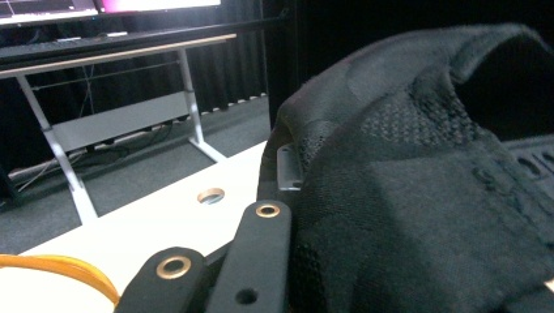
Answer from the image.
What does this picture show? A black fabric item with mesh padding, possibly a bag, rests on a white table beside dark gripper parts, with another desk and dark curtains in the background.
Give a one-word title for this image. Workspace
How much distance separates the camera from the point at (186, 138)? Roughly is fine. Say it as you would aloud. two hundred nine centimetres
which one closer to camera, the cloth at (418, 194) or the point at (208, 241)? the cloth at (418, 194)
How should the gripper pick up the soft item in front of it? Pinch a fold of the fabric firmly and lift it slowly.
